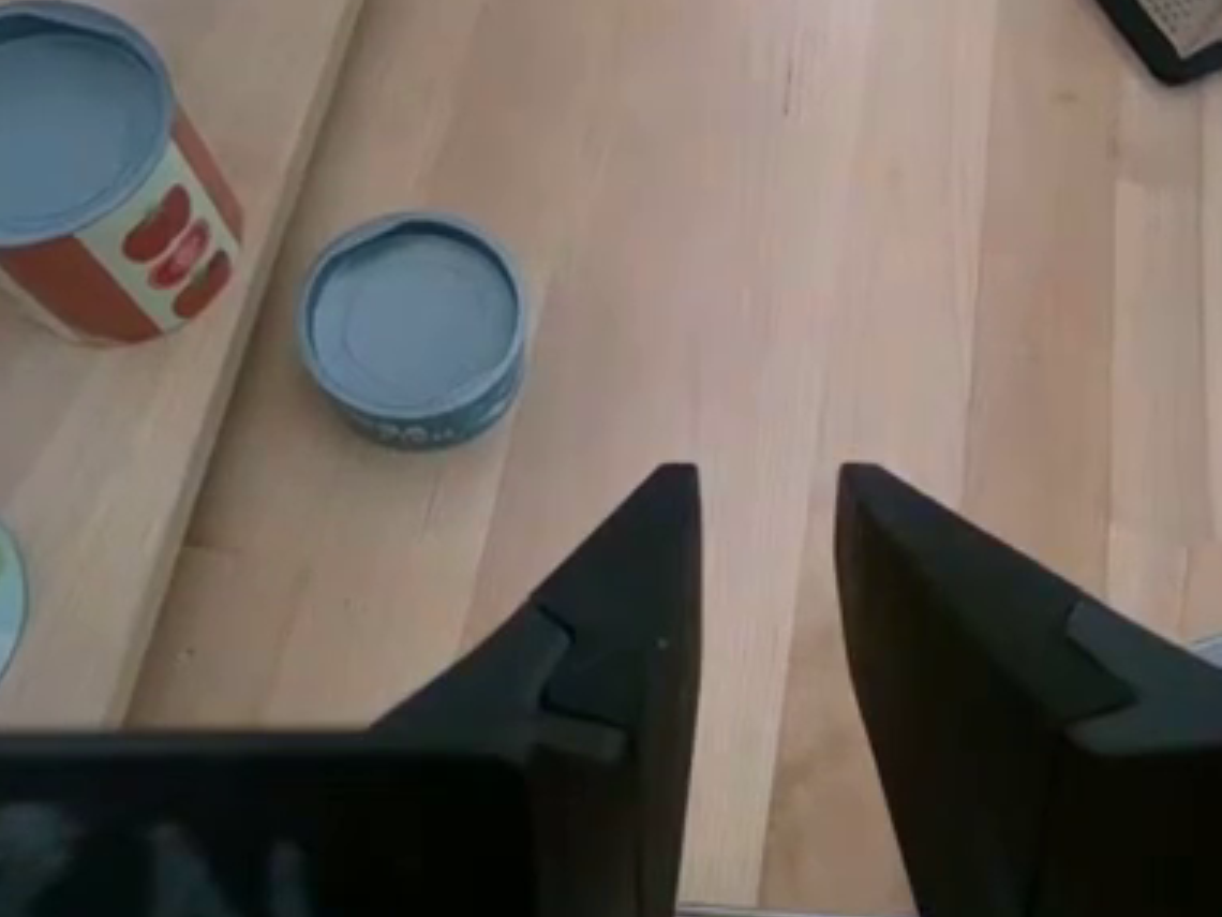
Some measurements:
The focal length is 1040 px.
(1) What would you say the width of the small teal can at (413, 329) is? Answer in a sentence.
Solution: The breadth of the small teal can at (413, 329) is about 0.065 m.
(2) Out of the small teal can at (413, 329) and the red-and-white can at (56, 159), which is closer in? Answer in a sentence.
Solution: Weighing the small teal can at (413, 329) against the red-and-white can at (56, 159) for camera distance, the nearer is the red-and-white can.
